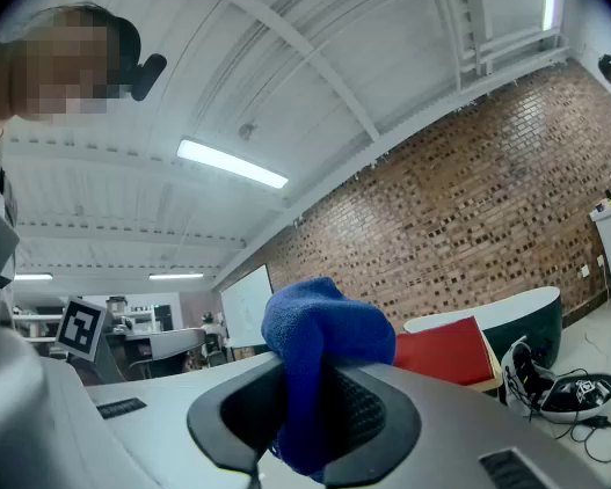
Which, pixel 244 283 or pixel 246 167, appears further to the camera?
pixel 244 283

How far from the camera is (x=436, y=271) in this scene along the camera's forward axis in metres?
1.56

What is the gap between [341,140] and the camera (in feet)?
7.76

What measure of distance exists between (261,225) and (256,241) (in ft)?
1.21

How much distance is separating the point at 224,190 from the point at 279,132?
44.07 inches

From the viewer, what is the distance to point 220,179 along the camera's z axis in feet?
7.73

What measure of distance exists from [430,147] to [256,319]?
9.991 feet

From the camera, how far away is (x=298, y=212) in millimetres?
2996

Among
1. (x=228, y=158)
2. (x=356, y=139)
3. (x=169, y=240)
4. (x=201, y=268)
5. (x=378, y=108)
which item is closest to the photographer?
(x=228, y=158)

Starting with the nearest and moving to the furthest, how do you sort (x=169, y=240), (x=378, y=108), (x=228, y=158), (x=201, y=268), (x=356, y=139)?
1. (x=228, y=158)
2. (x=378, y=108)
3. (x=356, y=139)
4. (x=169, y=240)
5. (x=201, y=268)

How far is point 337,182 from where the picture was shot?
2536mm

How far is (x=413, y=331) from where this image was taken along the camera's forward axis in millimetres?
1184

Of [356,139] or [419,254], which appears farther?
[356,139]

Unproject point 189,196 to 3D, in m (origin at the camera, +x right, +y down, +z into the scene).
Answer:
(-1.807, -0.789, 2.444)

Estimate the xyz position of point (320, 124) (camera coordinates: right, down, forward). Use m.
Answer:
(0.190, -1.552, 2.055)

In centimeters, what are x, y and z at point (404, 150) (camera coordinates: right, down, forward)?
(122.7, -121.6, 193.0)

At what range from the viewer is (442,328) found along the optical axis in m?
0.74

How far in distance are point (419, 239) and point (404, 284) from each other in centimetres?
52.9

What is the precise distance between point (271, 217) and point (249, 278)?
1.60 metres

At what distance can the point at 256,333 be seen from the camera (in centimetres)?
208.0

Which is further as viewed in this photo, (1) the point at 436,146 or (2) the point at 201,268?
(2) the point at 201,268

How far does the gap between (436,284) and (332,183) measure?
1.96 m

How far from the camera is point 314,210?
277.0cm
